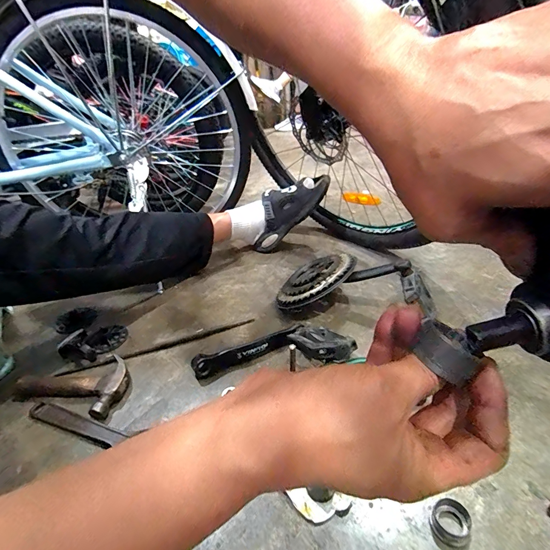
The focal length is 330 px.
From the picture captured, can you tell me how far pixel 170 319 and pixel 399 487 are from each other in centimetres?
58.3

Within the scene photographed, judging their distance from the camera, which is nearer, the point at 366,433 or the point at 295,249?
the point at 366,433

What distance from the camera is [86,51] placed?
2.395 feet

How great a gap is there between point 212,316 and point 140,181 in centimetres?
34.7

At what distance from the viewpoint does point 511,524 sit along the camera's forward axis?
0.327 metres

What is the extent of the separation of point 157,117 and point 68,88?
0.188 meters

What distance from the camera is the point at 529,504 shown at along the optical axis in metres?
0.339

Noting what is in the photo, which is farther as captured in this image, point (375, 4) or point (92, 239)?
point (92, 239)

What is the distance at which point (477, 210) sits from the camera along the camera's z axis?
0.152 m

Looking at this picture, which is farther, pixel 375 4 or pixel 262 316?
pixel 262 316

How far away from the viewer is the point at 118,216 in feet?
2.024

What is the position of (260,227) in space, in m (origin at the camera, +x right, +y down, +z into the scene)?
(-0.036, -0.117, 0.823)

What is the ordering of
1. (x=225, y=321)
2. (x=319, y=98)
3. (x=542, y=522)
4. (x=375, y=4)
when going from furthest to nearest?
(x=225, y=321) > (x=319, y=98) > (x=542, y=522) > (x=375, y=4)

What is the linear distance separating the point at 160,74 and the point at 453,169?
86.9cm

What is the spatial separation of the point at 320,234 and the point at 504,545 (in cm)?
72.8

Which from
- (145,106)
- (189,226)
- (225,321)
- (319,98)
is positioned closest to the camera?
(319,98)

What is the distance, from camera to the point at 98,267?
575 mm

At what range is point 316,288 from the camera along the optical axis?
1.923 feet

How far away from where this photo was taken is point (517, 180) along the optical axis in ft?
0.445

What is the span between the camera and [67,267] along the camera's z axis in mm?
533

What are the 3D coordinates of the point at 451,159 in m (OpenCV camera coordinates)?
(0.077, -0.050, 0.144)

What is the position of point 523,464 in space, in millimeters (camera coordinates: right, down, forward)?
(278, 212, 370)

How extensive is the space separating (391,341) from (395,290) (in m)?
0.504
